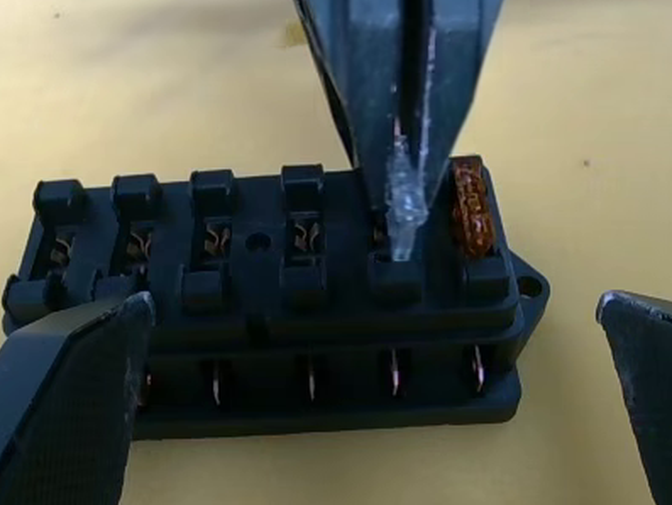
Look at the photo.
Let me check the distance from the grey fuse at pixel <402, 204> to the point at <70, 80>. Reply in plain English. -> The 3D distance between the grey fuse at pixel <402, 204> and the point at <70, 80> comes to 13.1 cm.
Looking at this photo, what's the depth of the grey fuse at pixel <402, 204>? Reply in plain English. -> From the lens, the grey fuse at pixel <402, 204> is about 10.3 cm away.
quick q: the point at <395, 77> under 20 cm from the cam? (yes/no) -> yes
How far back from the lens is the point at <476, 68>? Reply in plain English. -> The distance from the camera to the point at <476, 68> comes out to 9.6 cm.
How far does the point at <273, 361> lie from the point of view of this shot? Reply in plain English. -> From the lens, the point at <273, 361> is about 11.4 cm away.
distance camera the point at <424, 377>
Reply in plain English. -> From the lens, the point at <424, 377> is about 12.1 cm away.
